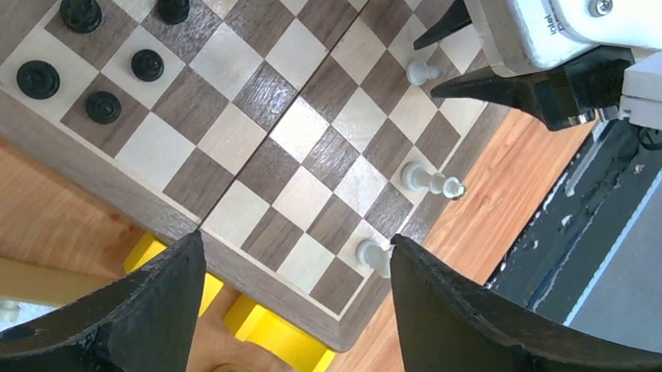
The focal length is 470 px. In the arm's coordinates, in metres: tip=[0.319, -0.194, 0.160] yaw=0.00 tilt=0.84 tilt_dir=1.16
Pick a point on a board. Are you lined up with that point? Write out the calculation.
Board: at (256, 146)
Where the gripper would land if lowered straight down: (207, 190)
Offset right in the picture ≈ 0.029 m
Offset up in the picture ≈ 0.023 m
Picture right, in the arm's axes = (cos(yaw), sin(yaw)) = (cos(0.00), sin(0.00)) = (1.000, 0.000)
Picture up, in the arm's axes = (-sin(yaw), cos(yaw)) = (0.000, 1.000)
Move = offset right × picture right + offset up × picture up = 0.029 × (1.000, 0.000) + 0.023 × (0.000, 1.000) = (0.029, 0.023) m
Target = tip + move = (0.319, -0.194) + (0.029, 0.023) = (0.348, -0.171) m
Distance to move = √(0.029² + 0.023²) = 0.037 m
Lined up (within 0.02 m)? 0.037 ≥ 0.02, so no
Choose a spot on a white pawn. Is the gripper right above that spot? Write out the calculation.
White pawn: at (420, 179)
Where the gripper would land if lowered straight down: (207, 190)
Offset right in the picture ≈ 0.140 m
Offset up in the picture ≈ 0.001 m
Picture right, in the arm's axes = (cos(yaw), sin(yaw)) = (cos(0.00), sin(0.00)) = (1.000, 0.000)
Picture up, in the arm's axes = (-sin(yaw), cos(yaw)) = (0.000, 1.000)
Move = offset right × picture right + offset up × picture up = 0.140 × (1.000, 0.000) + 0.001 × (0.000, 1.000) = (0.140, 0.001) m
Target = tip + move = (0.319, -0.194) + (0.140, 0.001) = (0.459, -0.193) m
Distance to move = √(0.140² + 0.001²) = 0.140 m
Lined up (within 0.02 m)? 0.140 ≥ 0.02, so no
